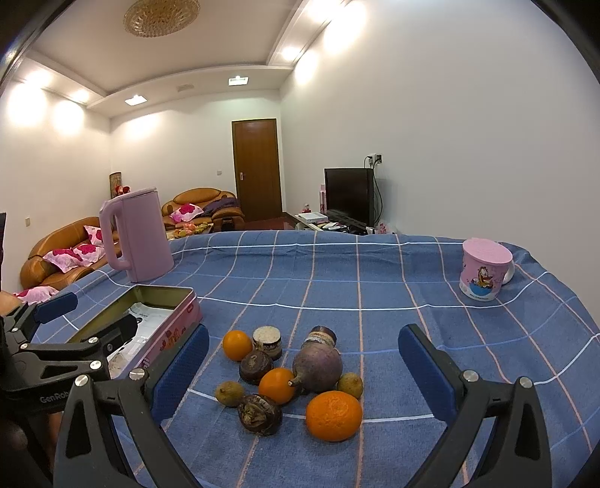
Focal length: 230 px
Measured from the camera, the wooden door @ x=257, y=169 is 420.2 cm away.
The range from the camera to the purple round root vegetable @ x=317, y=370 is 18.7 cm.
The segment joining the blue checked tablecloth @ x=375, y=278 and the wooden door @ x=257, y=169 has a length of 429.7 cm.
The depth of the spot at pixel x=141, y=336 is 27.4 cm.
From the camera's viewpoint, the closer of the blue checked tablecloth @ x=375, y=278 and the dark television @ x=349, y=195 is the blue checked tablecloth.
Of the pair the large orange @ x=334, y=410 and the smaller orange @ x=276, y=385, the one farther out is the smaller orange.
